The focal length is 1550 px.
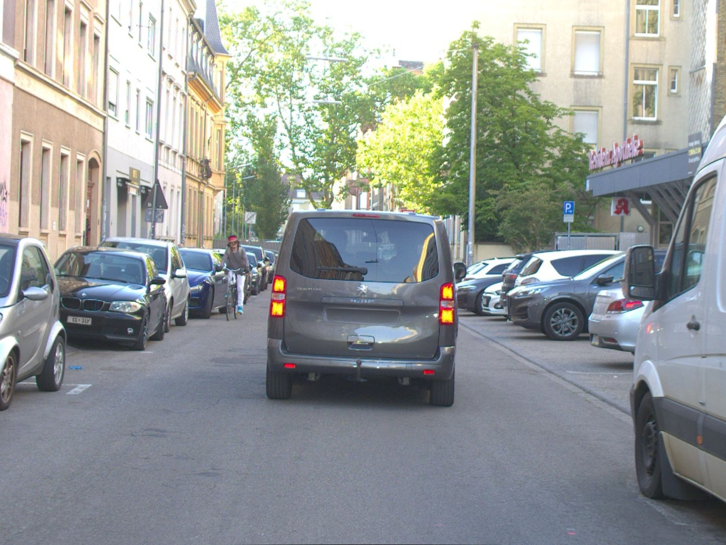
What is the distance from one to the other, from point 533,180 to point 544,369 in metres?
39.6

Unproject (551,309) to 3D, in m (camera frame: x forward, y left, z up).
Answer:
(28.08, -3.40, -0.67)

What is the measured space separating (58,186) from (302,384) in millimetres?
20745

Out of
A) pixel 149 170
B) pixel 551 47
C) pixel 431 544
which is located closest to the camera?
pixel 431 544

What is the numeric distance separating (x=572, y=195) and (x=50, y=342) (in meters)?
48.2

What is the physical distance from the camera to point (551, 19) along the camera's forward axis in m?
67.2

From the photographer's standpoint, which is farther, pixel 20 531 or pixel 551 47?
pixel 551 47

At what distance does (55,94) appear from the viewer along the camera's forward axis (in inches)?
1303

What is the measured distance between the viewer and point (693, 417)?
29.7 ft

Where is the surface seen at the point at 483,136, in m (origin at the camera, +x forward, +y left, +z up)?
(60.22, -4.68, 5.24)

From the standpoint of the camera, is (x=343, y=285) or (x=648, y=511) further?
(x=343, y=285)

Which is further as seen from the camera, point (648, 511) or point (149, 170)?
point (149, 170)

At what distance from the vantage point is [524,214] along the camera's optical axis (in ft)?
166

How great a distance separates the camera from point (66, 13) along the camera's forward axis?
34.5 metres

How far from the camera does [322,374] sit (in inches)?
567

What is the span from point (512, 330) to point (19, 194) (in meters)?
9.98

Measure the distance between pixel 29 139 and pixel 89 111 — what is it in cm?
684

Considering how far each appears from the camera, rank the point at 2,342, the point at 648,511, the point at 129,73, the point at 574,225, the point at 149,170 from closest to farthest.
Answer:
the point at 648,511
the point at 2,342
the point at 129,73
the point at 149,170
the point at 574,225

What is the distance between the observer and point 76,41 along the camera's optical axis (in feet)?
119

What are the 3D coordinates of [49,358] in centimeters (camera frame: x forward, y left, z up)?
(1504, 303, -82)

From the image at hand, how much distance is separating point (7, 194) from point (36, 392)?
1442cm

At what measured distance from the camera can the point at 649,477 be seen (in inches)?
398

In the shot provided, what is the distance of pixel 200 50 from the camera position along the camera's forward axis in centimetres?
6418
